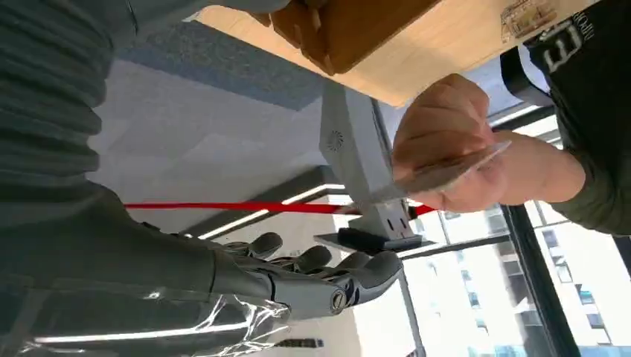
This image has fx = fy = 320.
The z-distance from the camera to the point at (306, 198) is 3.16 metres.
The z-distance from the camera to the point at (379, 36) is 0.21 metres.
The z-distance from the camera to the point at (367, 239) is 1.20 metres.
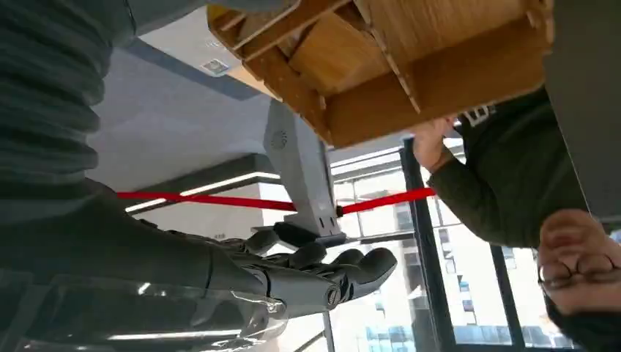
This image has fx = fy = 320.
The z-distance from the camera to the point at (482, 80) is 0.26 metres.
The z-distance from the camera to the point at (314, 221) is 1.32 metres.
The z-distance from the camera to the point at (244, 19) is 0.23 metres.
